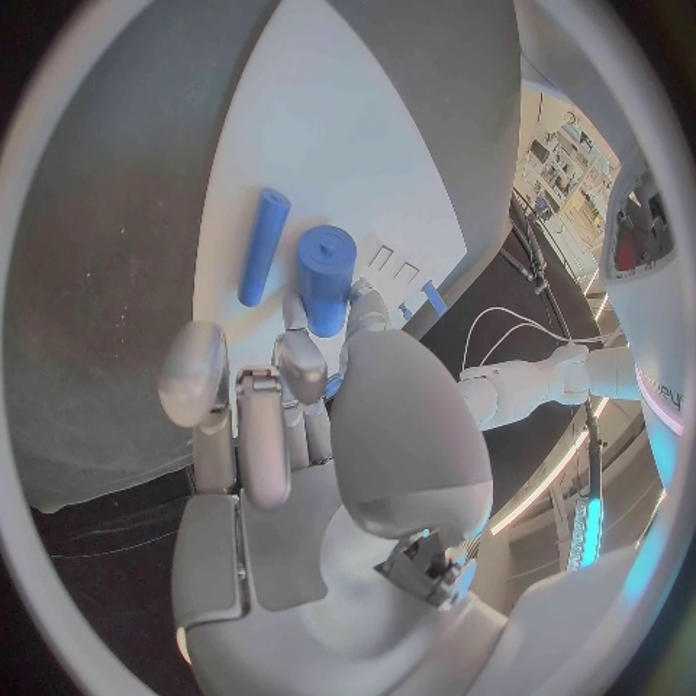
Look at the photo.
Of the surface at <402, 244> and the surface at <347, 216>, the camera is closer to the surface at <347, 216>.
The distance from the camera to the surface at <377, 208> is 0.121 m.
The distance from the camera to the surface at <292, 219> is 0.094 m.
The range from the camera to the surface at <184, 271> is 0.080 m.
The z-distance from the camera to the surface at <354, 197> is 0.105 m.
